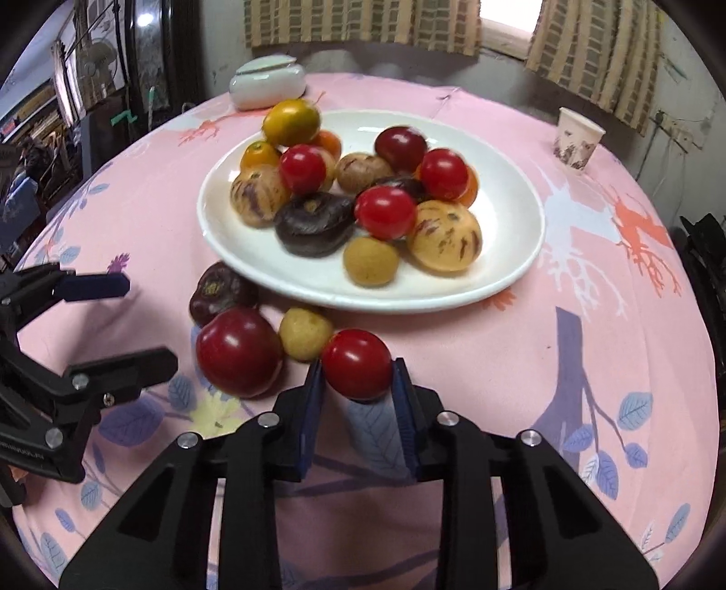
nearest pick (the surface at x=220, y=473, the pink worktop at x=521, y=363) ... The surface at x=220, y=473
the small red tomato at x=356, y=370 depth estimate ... 11 centimetres
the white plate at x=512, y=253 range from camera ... 15 centimetres
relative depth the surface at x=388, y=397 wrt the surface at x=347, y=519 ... 3 centimetres
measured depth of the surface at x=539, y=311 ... 15 centimetres
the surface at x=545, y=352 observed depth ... 14 centimetres
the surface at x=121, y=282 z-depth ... 14 centimetres
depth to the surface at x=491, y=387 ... 13 centimetres
